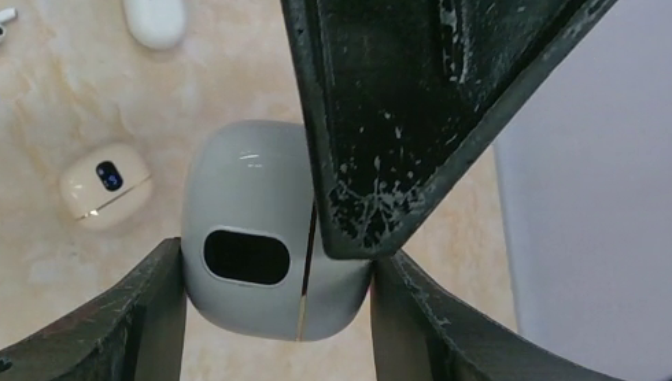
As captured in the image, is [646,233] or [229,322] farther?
[646,233]

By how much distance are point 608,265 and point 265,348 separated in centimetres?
36.3

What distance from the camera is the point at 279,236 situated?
12.3 centimetres

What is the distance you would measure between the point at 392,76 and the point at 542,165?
22.96 inches

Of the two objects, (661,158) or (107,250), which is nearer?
(107,250)

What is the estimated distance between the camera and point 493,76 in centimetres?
9.4

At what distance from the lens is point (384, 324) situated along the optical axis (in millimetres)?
123

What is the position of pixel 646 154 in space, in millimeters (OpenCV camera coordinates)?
(284, -34, 560)

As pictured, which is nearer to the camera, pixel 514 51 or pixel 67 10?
pixel 514 51

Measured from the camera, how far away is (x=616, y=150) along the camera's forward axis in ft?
1.902

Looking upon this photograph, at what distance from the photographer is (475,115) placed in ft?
0.318

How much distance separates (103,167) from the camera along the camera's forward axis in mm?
343

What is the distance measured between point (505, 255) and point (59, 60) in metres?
0.476

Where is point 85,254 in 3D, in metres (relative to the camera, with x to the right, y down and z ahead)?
(-0.154, 0.039, 0.357)

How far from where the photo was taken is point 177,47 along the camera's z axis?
1.323 feet

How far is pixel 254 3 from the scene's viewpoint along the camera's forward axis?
0.449 metres

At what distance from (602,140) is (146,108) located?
43.4 cm

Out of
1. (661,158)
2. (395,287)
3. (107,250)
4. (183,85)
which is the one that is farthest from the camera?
(661,158)

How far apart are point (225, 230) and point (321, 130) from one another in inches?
1.56

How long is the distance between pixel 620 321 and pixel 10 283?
0.547 m

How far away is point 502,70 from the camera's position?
0.093 meters

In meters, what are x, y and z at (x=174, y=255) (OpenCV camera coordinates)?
(-0.035, 0.014, 0.128)

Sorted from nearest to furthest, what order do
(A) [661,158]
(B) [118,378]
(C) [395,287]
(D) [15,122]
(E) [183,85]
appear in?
(B) [118,378] → (C) [395,287] → (D) [15,122] → (E) [183,85] → (A) [661,158]
